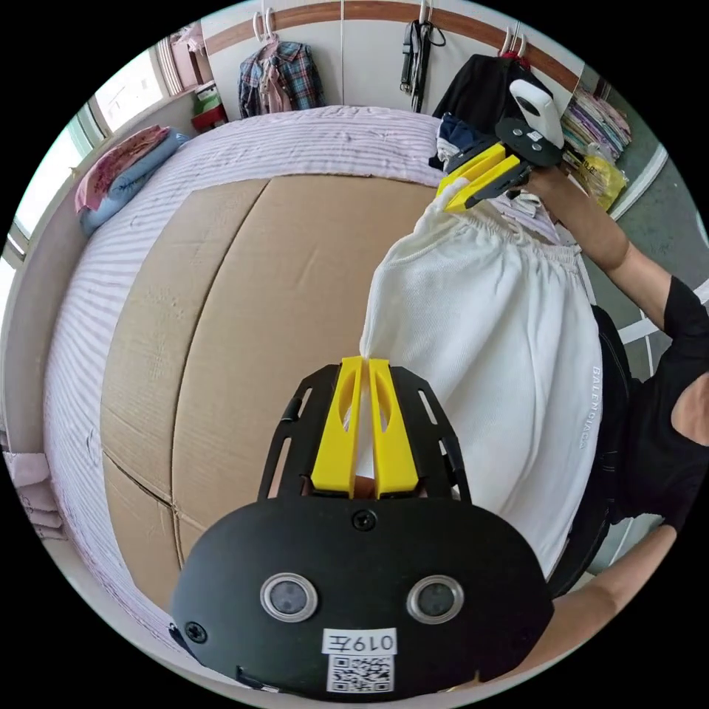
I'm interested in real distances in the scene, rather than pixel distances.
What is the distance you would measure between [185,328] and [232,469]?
225 mm

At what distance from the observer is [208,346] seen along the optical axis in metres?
0.256

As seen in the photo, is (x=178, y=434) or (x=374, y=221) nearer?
(x=178, y=434)

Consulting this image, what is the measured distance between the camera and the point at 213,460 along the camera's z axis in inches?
8.88

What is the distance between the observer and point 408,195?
31.1cm

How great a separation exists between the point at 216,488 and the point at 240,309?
25.8 centimetres

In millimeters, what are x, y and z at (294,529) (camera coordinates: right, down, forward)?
(-17, 46, 44)

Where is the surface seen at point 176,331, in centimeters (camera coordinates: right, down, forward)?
(-29.1, -4.5, 25.9)

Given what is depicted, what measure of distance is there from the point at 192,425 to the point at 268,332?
178 mm

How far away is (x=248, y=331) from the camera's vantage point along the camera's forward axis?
0.853ft

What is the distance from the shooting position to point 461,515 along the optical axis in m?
0.045

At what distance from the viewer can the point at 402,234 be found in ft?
0.945

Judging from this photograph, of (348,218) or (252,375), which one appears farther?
(348,218)

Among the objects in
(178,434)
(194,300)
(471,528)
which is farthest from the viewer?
(194,300)

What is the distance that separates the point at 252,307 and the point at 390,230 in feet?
0.787

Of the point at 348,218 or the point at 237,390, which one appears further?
the point at 348,218

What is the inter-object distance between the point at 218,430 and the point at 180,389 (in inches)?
3.65

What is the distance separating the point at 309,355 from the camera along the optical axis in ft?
0.823

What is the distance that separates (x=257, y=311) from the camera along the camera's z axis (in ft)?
0.871

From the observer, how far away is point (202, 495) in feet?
0.699

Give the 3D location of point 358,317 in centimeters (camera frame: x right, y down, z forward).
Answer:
(0.2, -5.3, 26.0)

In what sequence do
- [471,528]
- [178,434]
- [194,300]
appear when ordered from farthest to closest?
[194,300], [178,434], [471,528]

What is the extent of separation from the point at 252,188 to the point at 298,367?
0.421 metres
